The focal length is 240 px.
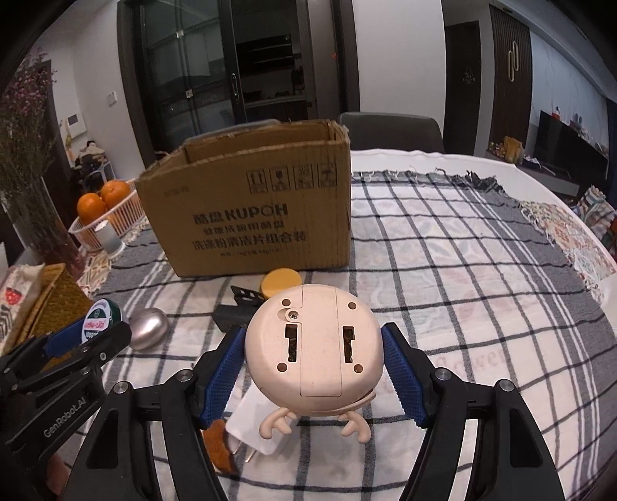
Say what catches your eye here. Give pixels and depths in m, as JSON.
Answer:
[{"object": "open box", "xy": [251, 215], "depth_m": 0.225}, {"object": "bench", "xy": [481, 278], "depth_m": 0.248}, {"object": "round toy", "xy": [314, 353], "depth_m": 0.097}]

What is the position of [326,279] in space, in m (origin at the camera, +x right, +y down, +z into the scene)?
(0.017, 0.016, 0.274)

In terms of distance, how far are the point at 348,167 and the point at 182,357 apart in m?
0.248

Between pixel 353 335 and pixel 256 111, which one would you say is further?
pixel 256 111

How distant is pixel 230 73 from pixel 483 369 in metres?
1.709

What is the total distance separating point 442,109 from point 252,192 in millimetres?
1607

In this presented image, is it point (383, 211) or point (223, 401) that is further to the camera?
point (383, 211)

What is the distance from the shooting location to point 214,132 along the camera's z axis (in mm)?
633

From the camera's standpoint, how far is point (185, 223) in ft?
0.750

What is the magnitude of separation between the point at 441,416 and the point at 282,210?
0.681 ft

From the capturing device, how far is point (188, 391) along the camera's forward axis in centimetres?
6.4

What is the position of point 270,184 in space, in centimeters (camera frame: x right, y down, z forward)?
(-3.8, -7.3, 20.3)

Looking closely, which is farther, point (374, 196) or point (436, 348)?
point (374, 196)

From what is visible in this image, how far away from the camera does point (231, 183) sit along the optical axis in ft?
0.657

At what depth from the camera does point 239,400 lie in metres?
0.177

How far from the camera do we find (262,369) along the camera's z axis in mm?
92

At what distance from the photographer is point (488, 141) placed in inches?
73.29

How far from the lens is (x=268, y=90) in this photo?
274.0 centimetres
